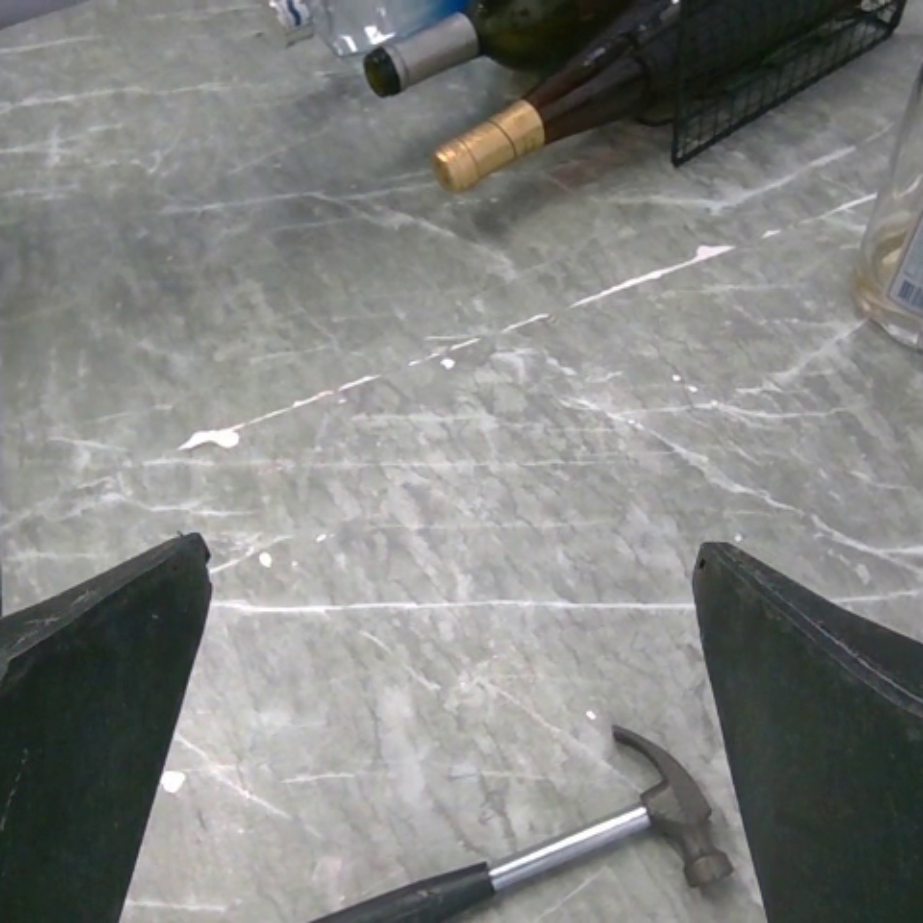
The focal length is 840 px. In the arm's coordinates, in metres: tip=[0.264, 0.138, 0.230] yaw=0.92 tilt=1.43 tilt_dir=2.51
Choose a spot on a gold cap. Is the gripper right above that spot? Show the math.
Gold cap: pixel (506, 135)
Where the gripper would land: (531, 795)
Offset right in the image ≈ 0.001 m
Offset up in the image ≈ 0.342 m
Image right, in the arm's axes = (cos(yaw), sin(yaw)) = (cos(0.92), sin(0.92)) = (0.606, 0.796)
Image up, in the arm's axes = (-sin(yaw), cos(yaw)) = (-0.796, 0.606)
Move = offset right × image right + offset up × image up = 0.001 × (0.606, 0.796) + 0.342 × (-0.796, 0.606) = (-0.272, 0.208) m
Target = tip + move = (0.264, 0.138) + (-0.272, 0.208) = (-0.008, 0.346) m
Length of the move = √((-0.272)² + 0.208²) = 0.342 m
Lined up (within 0.02 m)? 0.342 ≥ 0.02, so no
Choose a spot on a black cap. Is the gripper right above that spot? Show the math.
Black cap: pixel (381, 72)
Where the gripper would land: (531, 795)
Offset right in the image ≈ -0.073 m
Offset up in the image ≈ 0.401 m
Image right, in the arm's axes = (cos(yaw), sin(yaw)) = (cos(0.92), sin(0.92)) = (0.606, 0.796)
Image up, in the arm's axes = (-sin(yaw), cos(yaw)) = (-0.796, 0.606)
Move = offset right × image right + offset up × image up = -0.073 × (0.606, 0.796) + 0.401 × (-0.796, 0.606) = (-0.363, 0.185) m
Target = tip + move = (0.264, 0.138) + (-0.363, 0.185) = (-0.099, 0.323) m
Length of the move = √((-0.363)² + 0.185²) = 0.407 m
Lined up (within 0.02 m)? 0.407 ≥ 0.02, so no
